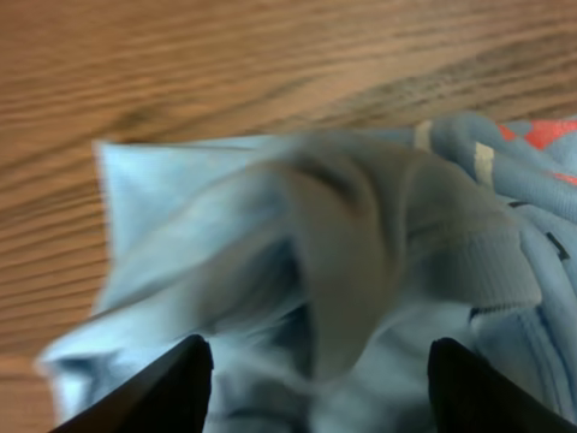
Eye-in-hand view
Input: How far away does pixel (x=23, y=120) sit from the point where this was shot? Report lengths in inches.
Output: 8.0 inches
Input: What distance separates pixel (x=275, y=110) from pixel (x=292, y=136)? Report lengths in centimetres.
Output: 1.7 centimetres
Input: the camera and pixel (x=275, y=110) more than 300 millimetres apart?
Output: no
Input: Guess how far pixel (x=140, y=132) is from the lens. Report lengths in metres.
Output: 0.188 metres
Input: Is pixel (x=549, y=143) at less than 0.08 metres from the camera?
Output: no
